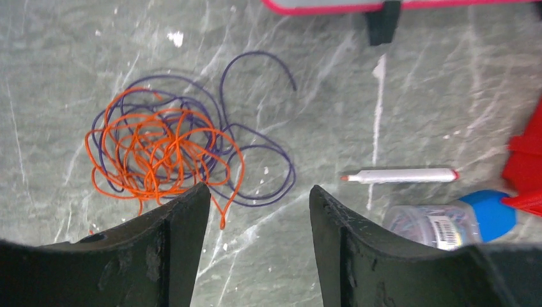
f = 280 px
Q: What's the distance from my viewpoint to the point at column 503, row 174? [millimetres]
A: approx. 266 mm
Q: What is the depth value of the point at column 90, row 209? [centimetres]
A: approx. 24.7 cm
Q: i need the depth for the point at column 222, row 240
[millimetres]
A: approx. 260 mm
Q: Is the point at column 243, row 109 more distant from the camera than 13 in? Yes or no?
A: no
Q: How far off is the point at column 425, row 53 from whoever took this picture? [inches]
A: approx. 9.7 in
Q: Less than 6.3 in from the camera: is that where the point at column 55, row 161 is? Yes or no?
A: no
